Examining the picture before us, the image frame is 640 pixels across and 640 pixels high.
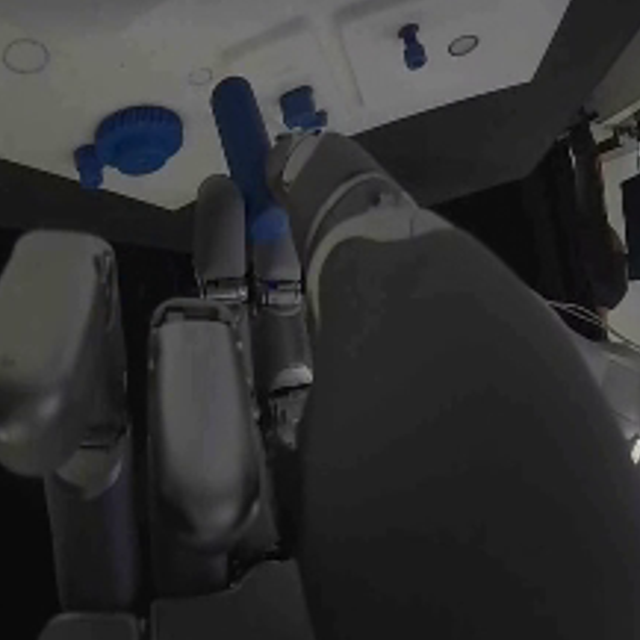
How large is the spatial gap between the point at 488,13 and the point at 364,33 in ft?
0.26

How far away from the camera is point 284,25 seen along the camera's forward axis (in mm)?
187

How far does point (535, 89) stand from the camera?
326mm

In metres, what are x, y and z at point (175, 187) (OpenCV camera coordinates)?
(-0.136, -0.099, 0.352)

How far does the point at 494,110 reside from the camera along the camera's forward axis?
0.36m

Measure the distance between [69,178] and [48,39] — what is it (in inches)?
5.78

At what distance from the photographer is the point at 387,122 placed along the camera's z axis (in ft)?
1.08

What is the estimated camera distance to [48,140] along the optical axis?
21.7 cm

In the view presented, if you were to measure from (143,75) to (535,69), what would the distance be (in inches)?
12.13

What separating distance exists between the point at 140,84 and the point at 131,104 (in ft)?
0.06

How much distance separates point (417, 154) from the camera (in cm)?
42.5

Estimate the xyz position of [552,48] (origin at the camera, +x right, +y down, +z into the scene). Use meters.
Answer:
(0.187, -0.179, 0.258)

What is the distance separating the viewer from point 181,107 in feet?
0.78

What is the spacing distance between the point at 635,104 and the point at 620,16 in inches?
44.39

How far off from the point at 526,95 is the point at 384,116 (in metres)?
0.16

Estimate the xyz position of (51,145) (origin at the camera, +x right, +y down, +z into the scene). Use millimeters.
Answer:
(-181, -92, 223)

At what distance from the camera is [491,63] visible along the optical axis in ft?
0.87

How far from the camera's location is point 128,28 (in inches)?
6.19
